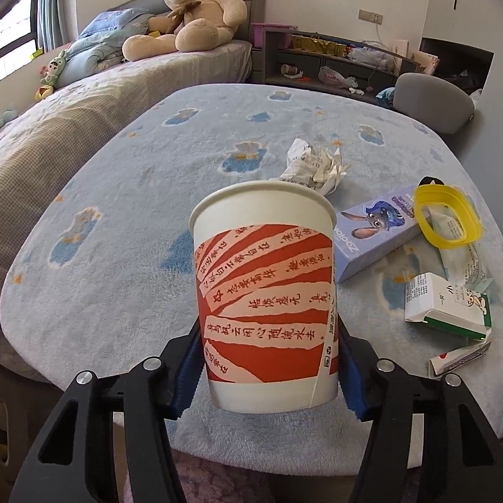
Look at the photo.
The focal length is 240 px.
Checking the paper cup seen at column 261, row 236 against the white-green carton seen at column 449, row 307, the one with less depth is the paper cup.
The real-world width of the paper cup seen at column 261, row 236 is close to 5.4 centimeters.
